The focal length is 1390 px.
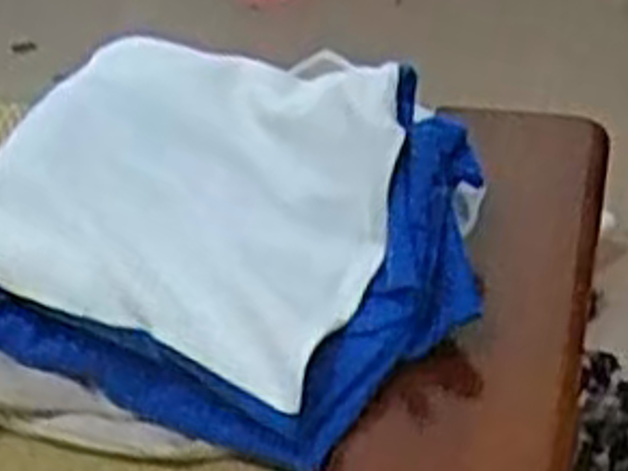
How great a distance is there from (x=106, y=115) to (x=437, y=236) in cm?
19.7

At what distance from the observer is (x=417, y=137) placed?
29.87 inches

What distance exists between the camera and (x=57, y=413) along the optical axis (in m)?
0.757

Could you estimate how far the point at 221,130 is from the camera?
2.575 feet

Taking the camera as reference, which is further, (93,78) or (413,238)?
(93,78)

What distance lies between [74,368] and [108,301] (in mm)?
73

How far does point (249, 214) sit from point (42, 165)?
113mm

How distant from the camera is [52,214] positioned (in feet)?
2.441

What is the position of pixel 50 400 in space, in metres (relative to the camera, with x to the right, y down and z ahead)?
(-0.139, 0.088, 0.752)

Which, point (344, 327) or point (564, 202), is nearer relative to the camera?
point (344, 327)

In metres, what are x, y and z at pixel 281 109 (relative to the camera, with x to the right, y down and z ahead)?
(-0.017, -0.069, 0.776)

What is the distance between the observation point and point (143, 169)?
75.8cm

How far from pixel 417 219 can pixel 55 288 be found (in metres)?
0.190

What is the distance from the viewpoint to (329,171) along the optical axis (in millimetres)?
751

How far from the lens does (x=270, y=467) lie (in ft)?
2.384

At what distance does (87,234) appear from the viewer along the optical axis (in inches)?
29.01

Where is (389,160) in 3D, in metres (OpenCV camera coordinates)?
(0.040, -0.039, 0.741)

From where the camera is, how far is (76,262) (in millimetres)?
723

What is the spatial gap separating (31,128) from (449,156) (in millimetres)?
228

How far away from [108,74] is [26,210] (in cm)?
11.3
